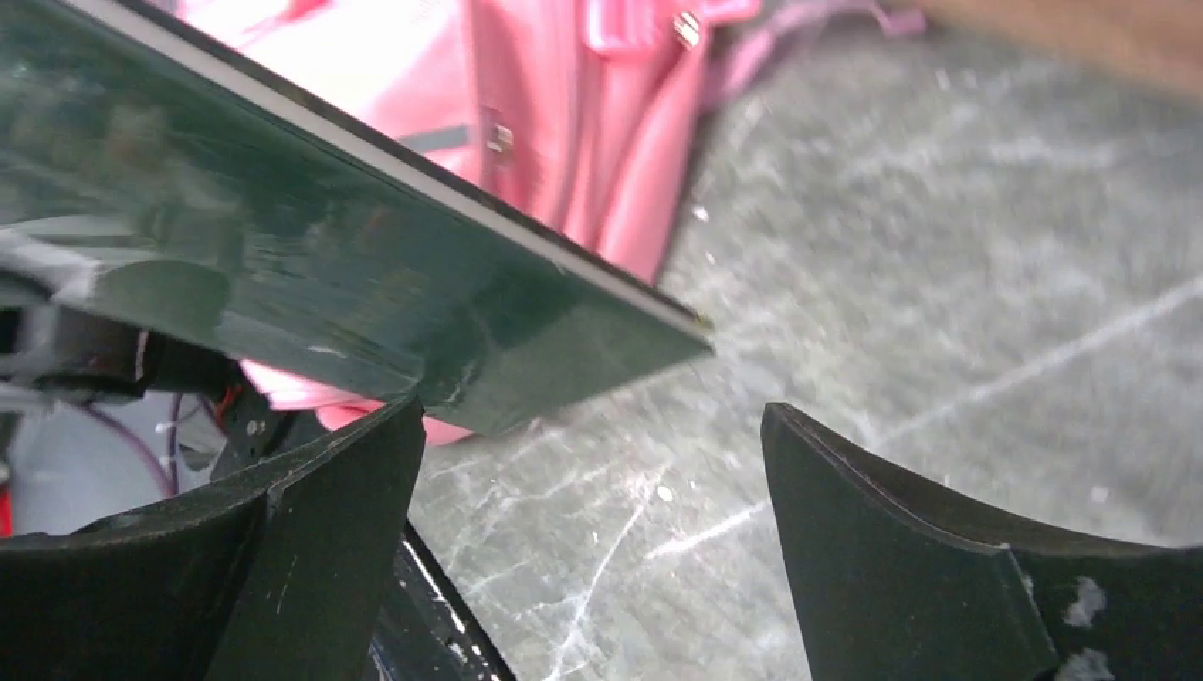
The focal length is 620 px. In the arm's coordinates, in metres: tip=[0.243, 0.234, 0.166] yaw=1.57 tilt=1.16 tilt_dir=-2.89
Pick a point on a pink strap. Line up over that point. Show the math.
Pink strap: pixel (736, 67)
Spot straight below the gripper: (775, 445)
Gap right in the image ≈ -0.004 m
Gap up in the image ≈ 0.192 m
Image right, in the arm's axes = (cos(yaw), sin(yaw)) = (cos(1.57), sin(1.57)) = (0.001, 1.000)
Image up, in the arm's axes = (-sin(yaw), cos(yaw)) = (-1.000, 0.001)
Move = gap right · image right + gap up · image up = -0.004 · (0.001, 1.000) + 0.192 · (-1.000, 0.001) = (-0.192, -0.004) m
Goal = tip + move = (0.243, 0.234) + (-0.192, -0.004) = (0.051, 0.230) m
Length of the move = √((-0.192)² + (-0.004)²) = 0.192 m
Lined up before the move (within 0.02 m)? 0.192 ≥ 0.02, so no
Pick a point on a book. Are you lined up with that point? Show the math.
Book: pixel (223, 219)
Spot straight below the gripper: (775, 445)
Gap right in the image ≈ -0.086 m
Gap up in the image ≈ 0.053 m
Image right, in the arm's axes = (cos(yaw), sin(yaw)) = (cos(1.57), sin(1.57)) = (0.001, 1.000)
Image up, in the arm's axes = (-sin(yaw), cos(yaw)) = (-1.000, 0.001)
Move = gap right · image right + gap up · image up = -0.086 · (0.001, 1.000) + 0.053 · (-1.000, 0.001) = (-0.053, -0.086) m
Goal = tip + move = (0.243, 0.234) + (-0.053, -0.086) = (0.190, 0.148) m
Length of the move = √((-0.053)² + (-0.086)²) = 0.101 m
Lined up (within 0.02 m)? 0.101 ≥ 0.02, so no
